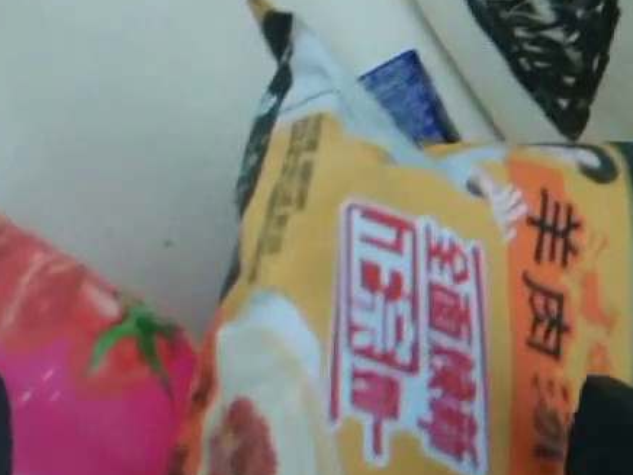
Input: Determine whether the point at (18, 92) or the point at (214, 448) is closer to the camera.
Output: point at (214, 448)
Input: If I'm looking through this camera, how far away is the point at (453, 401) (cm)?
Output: 12.8
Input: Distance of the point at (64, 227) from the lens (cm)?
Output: 21.5
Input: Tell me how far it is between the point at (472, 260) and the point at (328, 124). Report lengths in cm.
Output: 3.8
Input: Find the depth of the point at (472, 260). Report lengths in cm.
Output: 13.5
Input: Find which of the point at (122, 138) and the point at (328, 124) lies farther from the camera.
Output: point at (122, 138)
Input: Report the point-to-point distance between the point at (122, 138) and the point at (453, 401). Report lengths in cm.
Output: 14.4
